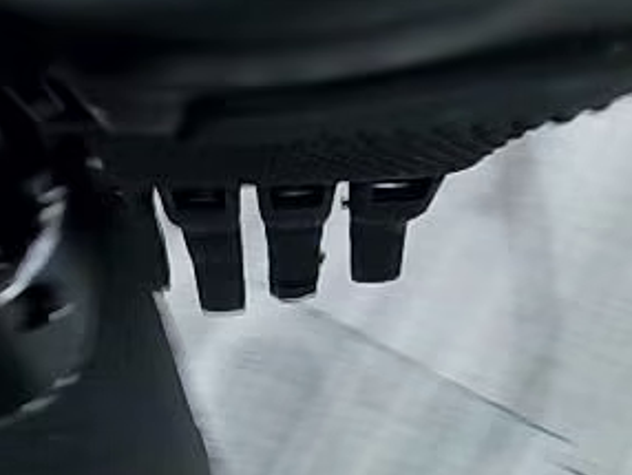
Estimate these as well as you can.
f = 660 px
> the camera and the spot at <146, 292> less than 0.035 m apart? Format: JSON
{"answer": false}
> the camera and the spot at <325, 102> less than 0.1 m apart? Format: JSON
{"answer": true}
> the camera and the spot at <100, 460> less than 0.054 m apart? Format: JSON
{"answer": false}
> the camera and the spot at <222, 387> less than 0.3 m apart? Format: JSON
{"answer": false}
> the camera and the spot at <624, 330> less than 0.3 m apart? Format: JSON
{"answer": false}
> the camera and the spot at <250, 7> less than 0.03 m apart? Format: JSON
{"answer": false}
